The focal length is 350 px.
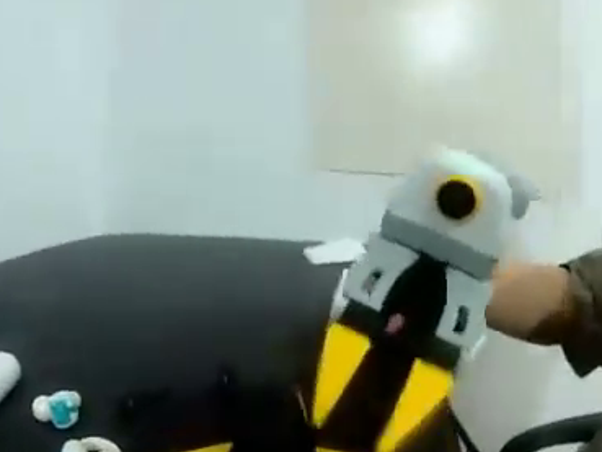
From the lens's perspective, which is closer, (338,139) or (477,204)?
(477,204)

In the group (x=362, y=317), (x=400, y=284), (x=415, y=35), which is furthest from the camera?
(x=415, y=35)

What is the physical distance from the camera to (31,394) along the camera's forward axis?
136mm

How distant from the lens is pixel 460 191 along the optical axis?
0.168 meters

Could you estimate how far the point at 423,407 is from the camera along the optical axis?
117 mm

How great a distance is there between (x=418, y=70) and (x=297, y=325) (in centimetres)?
63.2

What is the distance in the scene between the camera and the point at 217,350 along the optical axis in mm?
218

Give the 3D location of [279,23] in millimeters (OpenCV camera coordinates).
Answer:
(-38, -456, 677)

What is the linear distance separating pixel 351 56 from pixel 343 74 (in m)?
0.047

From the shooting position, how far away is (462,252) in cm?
18.1

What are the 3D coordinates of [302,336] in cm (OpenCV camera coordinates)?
(0.2, 8.1, 24.5)

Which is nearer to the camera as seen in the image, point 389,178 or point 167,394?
point 167,394

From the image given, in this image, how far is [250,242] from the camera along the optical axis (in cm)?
65.2

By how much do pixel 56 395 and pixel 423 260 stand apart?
0.707 ft

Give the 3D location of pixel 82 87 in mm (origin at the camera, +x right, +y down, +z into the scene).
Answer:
(-492, -351, 645)

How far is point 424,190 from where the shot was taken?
0.177 meters

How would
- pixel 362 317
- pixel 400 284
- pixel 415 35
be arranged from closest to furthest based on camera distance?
1. pixel 362 317
2. pixel 400 284
3. pixel 415 35

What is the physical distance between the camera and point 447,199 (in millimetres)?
172

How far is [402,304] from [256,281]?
0.747ft

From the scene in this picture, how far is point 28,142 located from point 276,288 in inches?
23.46

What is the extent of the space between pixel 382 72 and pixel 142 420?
0.731 meters

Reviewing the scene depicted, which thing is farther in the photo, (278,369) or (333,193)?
(333,193)

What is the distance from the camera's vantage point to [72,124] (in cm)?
63.9
